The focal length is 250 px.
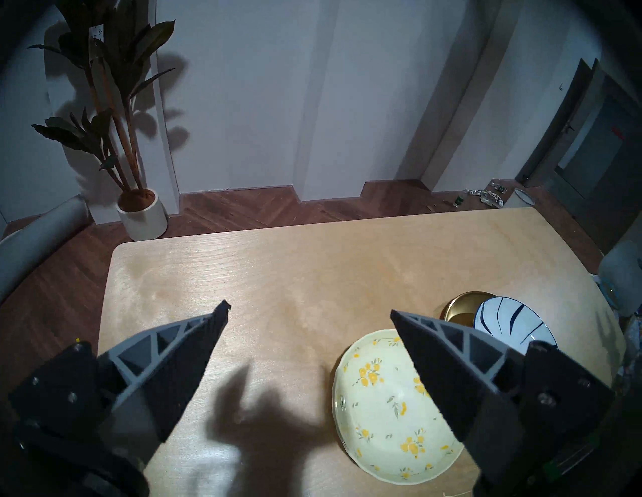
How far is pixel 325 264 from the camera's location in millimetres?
417

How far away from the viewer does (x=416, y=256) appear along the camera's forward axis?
475 mm

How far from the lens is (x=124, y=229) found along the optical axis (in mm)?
1269

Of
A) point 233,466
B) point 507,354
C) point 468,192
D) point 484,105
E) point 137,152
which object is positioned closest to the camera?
point 507,354

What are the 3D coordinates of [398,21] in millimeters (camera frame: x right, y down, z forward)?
(417, -1127, 1020)

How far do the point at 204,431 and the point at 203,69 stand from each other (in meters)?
1.444

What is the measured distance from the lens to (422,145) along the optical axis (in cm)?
198.0

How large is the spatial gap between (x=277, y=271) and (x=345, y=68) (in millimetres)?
1231

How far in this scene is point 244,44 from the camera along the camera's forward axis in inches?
41.85

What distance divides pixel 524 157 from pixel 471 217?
328.9 centimetres

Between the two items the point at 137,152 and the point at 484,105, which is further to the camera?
the point at 484,105

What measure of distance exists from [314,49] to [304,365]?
1484 mm

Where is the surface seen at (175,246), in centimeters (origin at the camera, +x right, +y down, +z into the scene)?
(-22.6, -0.1, 38.2)

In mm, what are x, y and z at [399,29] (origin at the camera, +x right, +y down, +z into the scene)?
(430, -1103, 1055)

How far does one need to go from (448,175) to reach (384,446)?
2.341 m

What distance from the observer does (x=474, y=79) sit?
157.9 cm

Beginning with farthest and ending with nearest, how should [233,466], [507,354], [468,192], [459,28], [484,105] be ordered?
1. [468,192]
2. [484,105]
3. [459,28]
4. [233,466]
5. [507,354]

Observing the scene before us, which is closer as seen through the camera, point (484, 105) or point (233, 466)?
point (233, 466)

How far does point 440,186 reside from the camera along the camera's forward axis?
219.9 centimetres

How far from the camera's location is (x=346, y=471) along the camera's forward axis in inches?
9.11

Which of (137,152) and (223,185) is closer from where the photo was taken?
(137,152)

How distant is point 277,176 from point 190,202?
0.614 metres

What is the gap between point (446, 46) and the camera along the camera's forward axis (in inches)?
53.58
